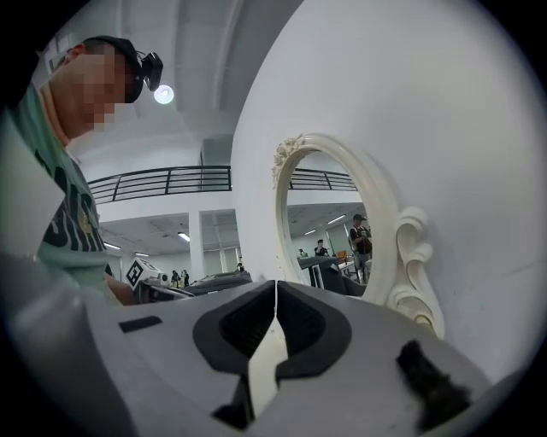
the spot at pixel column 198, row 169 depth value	3.1 metres
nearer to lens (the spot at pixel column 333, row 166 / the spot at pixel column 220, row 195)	the spot at pixel column 333, row 166
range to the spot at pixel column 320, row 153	0.4 metres
